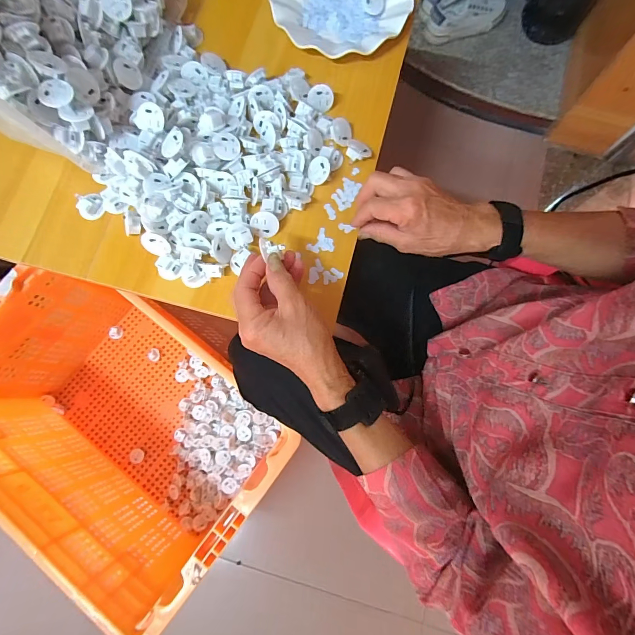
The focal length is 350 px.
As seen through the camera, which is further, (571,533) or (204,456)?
(204,456)

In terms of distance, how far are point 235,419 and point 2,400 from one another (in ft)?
1.634

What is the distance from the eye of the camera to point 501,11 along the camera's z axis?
3.245ft

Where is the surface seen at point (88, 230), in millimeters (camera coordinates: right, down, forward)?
(-277, -105, 419)

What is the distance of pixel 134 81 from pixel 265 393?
43.2cm

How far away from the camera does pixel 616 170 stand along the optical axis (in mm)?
993

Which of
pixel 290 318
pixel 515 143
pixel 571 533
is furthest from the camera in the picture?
pixel 515 143

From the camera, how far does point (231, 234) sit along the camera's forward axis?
39.4 centimetres

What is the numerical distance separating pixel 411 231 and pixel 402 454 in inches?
8.64

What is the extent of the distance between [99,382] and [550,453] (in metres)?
0.949

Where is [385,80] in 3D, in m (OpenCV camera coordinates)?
(0.093, -0.323, 0.471)

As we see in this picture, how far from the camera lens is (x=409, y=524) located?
0.294 m

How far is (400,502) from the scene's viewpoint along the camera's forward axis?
29.5cm

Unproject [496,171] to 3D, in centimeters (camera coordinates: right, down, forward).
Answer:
(56.1, -45.8, 108.4)

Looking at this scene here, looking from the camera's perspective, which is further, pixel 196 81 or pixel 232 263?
pixel 196 81

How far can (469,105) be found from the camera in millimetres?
1013

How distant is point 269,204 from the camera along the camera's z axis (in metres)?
0.410

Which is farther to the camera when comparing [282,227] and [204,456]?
[204,456]

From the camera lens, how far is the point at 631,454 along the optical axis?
0.630ft

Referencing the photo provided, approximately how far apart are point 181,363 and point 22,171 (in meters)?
0.529

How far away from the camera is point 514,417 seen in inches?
11.77

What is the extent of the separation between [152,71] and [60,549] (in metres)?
0.717

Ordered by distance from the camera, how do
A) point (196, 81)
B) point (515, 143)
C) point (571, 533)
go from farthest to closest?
point (515, 143) → point (196, 81) → point (571, 533)
